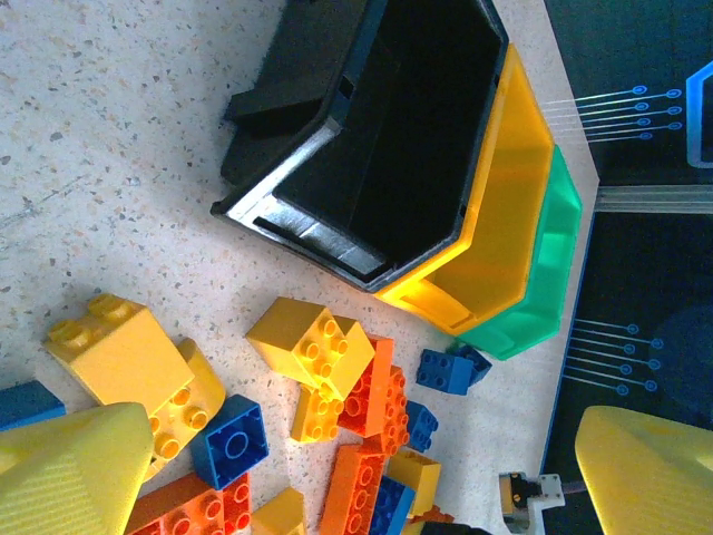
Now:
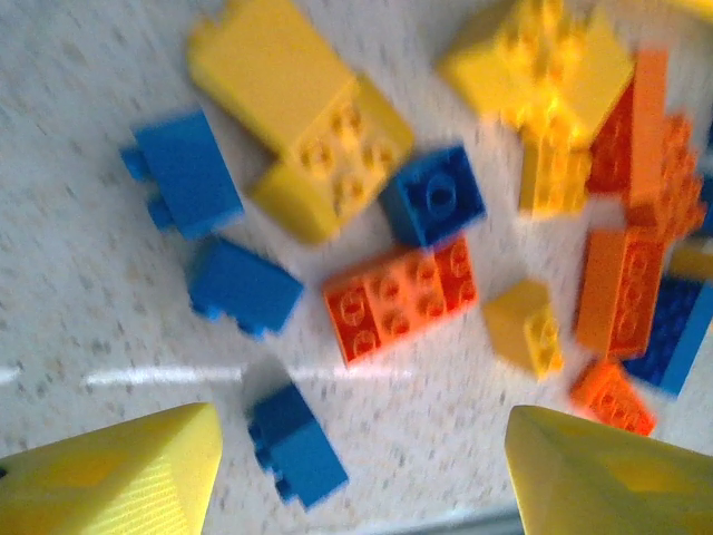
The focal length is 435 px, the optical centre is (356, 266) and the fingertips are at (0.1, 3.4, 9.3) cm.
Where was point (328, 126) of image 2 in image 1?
[162, 401]
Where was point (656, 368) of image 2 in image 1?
out of view
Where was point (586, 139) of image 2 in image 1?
[341, 400]
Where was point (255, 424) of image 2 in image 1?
out of view
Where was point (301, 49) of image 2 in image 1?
[160, 357]
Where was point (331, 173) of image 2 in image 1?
[155, 434]
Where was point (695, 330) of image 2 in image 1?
[398, 522]
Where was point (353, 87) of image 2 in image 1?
[191, 379]
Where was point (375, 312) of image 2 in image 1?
out of view
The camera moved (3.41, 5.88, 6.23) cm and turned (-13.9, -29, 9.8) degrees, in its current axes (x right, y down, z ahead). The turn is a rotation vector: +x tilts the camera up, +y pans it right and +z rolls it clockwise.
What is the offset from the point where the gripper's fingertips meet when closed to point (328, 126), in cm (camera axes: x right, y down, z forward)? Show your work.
In image 1: (162, 401)
Lens distortion: small
Without the rotation = (162, 401) rotated by (13.9, 29, -9.8) degrees = (411, 294)
Parallax in y = 294 - 126 = 168 px
Pixels from centre = 294 - 266 = 28 px
Depth = (focal length * move down - pixels from centre * move ahead) / parallax = (435 * 5.88 - 28 * 6.23) / 168 = (2557.8 - 174.44) / 168 = 2383.36 / 168 = 14.2 cm
Right of the camera = (x - centre x) * depth / focal length = (328 - 356) * 14.2 / 435 = -0.9 cm
Down from the camera = (y - centre y) * depth / focal length = (126 - 266) * 14.2 / 435 = -4.6 cm
Offset = (right, down, depth) - fingertips = (-0.9, -4.6, 14.2) - (0.1, 3.4, 9.3) = (-1.0, -8.0, 4.9) cm
Would closing now pinch that exact spot? no
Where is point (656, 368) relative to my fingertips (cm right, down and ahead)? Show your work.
In image 1: out of view, so can't triangulate
Depth by eye ~ 23.1 cm
Right of the camera ~ 16.2 cm
Down from the camera ~ 5.5 cm
Offset = (right, down, depth) - fingertips = (16.2, 5.5, 23.1) - (0.1, 3.4, 9.3) = (16.1, 2.1, 13.8) cm
Would closing now pinch that exact spot? no
